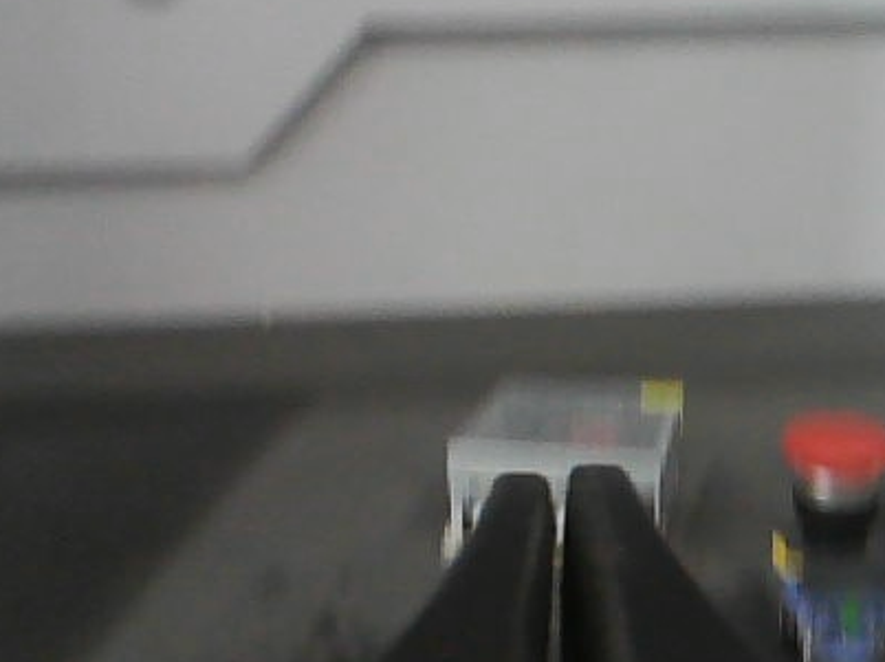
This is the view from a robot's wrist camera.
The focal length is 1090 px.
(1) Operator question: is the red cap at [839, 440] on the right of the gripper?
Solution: yes
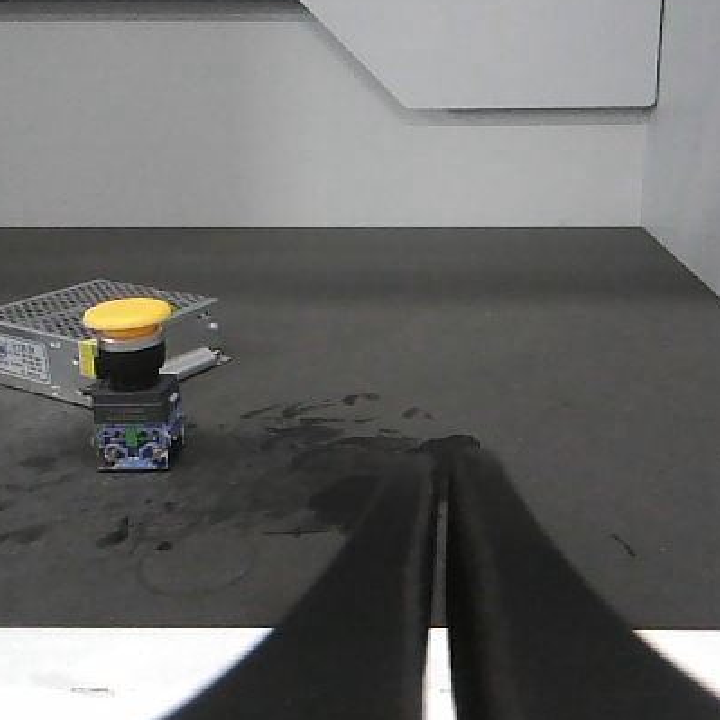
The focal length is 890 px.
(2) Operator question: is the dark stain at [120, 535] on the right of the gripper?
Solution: no
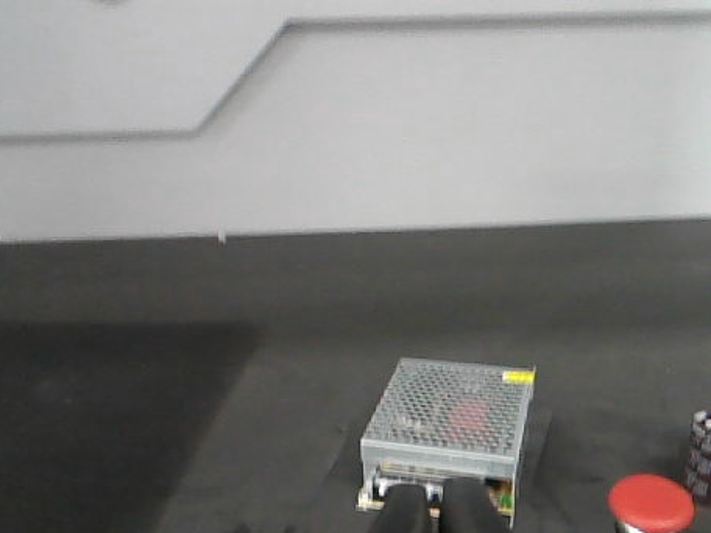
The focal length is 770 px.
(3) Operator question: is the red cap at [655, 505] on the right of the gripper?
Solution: yes
